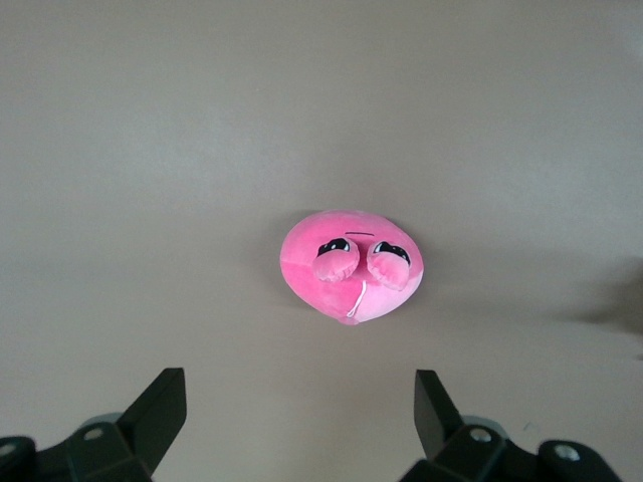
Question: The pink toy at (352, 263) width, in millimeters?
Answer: 169 millimeters

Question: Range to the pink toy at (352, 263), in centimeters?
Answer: About 41.0 centimeters from the camera.

